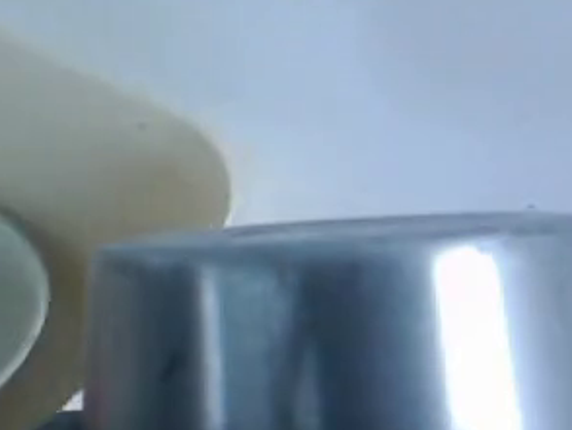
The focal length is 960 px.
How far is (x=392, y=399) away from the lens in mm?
88

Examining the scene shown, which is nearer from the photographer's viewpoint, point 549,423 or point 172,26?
point 549,423

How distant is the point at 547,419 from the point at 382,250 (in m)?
0.025

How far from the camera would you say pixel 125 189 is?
15.87 inches

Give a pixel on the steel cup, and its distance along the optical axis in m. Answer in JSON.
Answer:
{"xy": [331, 355], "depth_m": 0.089}

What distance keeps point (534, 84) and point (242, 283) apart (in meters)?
0.227

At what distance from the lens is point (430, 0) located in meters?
0.299

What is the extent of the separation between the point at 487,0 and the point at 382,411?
0.224 metres

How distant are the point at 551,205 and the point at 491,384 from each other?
0.241 metres

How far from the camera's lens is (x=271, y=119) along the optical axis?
0.361 metres

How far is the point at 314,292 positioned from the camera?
0.089 meters

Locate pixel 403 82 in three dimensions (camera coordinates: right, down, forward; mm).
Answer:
(40, -45, 322)

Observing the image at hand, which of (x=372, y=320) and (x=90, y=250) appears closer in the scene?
(x=372, y=320)

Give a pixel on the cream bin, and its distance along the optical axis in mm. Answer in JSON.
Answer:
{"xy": [135, 158], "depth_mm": 393}

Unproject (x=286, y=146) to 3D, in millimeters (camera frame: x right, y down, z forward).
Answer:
(0, -26, 365)

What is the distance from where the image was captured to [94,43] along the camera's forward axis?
38.3 centimetres

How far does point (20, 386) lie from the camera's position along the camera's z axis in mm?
431

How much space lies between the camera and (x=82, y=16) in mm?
377

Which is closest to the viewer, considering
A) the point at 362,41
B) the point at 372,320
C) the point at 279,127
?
the point at 372,320
